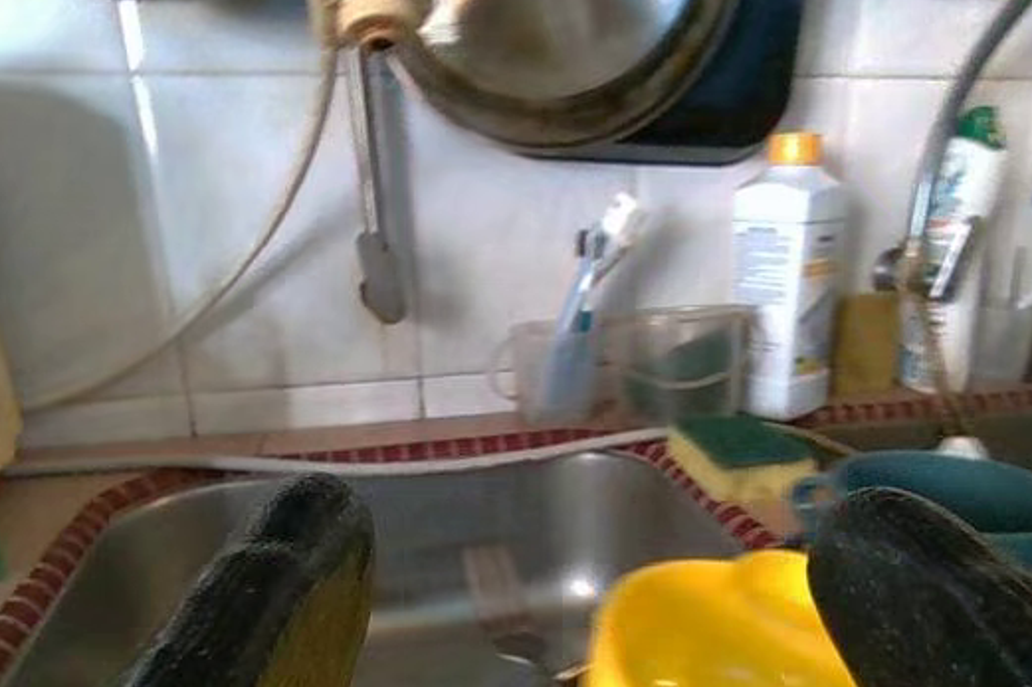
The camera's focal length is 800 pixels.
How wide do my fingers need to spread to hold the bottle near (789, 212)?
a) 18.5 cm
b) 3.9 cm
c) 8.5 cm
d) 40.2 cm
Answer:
c)
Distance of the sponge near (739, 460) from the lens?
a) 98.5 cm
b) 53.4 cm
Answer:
b)
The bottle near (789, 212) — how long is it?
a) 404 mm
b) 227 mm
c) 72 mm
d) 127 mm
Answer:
b)
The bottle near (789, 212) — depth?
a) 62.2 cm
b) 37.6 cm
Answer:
a)
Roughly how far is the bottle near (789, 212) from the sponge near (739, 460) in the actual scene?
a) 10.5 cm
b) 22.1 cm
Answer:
b)
